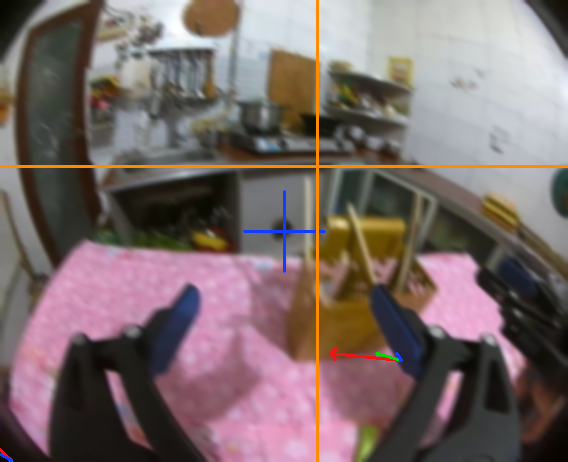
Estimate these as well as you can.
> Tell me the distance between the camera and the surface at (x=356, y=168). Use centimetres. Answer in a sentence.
The surface at (x=356, y=168) sits 133.5 cm from the camera.
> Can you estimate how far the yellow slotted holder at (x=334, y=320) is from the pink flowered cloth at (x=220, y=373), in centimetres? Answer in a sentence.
From the pink flowered cloth at (x=220, y=373) to the yellow slotted holder at (x=334, y=320) it is 15.4 cm.
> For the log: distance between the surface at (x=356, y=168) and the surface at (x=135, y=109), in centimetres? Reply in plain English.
Straight-line distance, the surface at (x=356, y=168) to the surface at (x=135, y=109): 143.4 cm.
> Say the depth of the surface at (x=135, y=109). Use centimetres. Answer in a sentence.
From where the picture was taken, the surface at (x=135, y=109) is about 93.3 cm away.
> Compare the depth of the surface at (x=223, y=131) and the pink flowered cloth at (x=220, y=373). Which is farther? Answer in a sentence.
For the surface at (x=223, y=131) versus the pink flowered cloth at (x=220, y=373), the deeper object is the surface at (x=223, y=131).
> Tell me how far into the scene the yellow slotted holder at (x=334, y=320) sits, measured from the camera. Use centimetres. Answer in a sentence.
The distance between the lens and the yellow slotted holder at (x=334, y=320) is 18.7 cm.
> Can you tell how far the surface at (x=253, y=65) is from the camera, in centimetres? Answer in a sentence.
Along the camera's viewing axis, the surface at (x=253, y=65) is 117.1 cm out.
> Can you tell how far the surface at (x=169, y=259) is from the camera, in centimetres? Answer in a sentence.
The depth at the surface at (x=169, y=259) is 36.0 cm.
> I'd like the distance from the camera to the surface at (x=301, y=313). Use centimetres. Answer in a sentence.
From where the picture was taken, the surface at (x=301, y=313) is about 22.7 cm away.
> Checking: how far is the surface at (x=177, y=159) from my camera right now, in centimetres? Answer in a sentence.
The surface at (x=177, y=159) sits 95.9 cm from the camera.
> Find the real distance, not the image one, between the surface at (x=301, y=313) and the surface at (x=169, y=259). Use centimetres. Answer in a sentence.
A string stretched from the surface at (x=301, y=313) to the surface at (x=169, y=259) would measure 26.5 cm.
